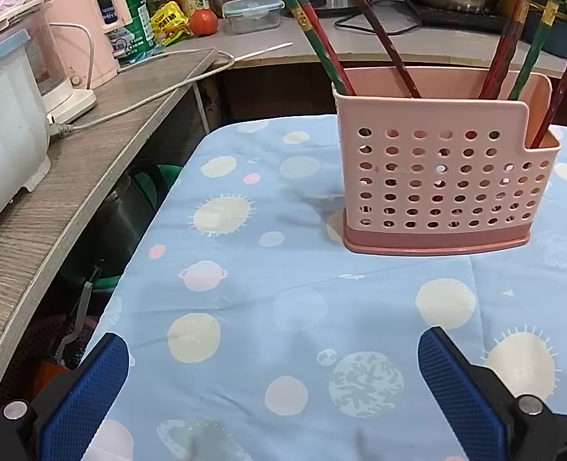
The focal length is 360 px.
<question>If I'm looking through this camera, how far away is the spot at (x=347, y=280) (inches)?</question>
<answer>The camera is 11.5 inches from the spot at (x=347, y=280).</answer>
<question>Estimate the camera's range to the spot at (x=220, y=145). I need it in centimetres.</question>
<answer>That's 47.8 centimetres.</answer>
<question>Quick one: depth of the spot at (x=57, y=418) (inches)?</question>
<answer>Depth: 2.5 inches.</answer>
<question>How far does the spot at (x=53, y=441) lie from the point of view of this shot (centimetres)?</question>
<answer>Maybe 5.8 centimetres.</answer>
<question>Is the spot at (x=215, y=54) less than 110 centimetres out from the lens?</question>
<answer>Yes</answer>
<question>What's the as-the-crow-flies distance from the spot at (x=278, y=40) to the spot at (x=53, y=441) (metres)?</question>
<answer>Around 0.786 metres.</answer>
